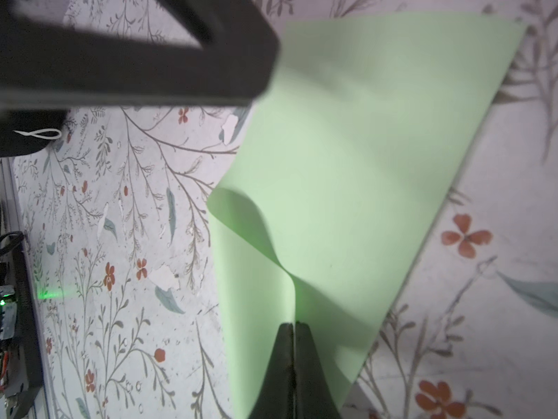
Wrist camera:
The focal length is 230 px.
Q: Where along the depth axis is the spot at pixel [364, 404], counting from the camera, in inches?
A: Somewhere near 3.3 inches.
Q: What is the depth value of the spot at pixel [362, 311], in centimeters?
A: Close to 8.5 centimeters.
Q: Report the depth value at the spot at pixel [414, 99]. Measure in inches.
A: The camera is 3.1 inches from the spot at pixel [414, 99].
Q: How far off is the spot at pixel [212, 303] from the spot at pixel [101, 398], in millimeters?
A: Estimated: 135 millimeters.
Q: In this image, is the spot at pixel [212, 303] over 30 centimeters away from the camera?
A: No
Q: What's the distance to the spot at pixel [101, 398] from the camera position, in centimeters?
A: Roughly 18.4 centimeters.
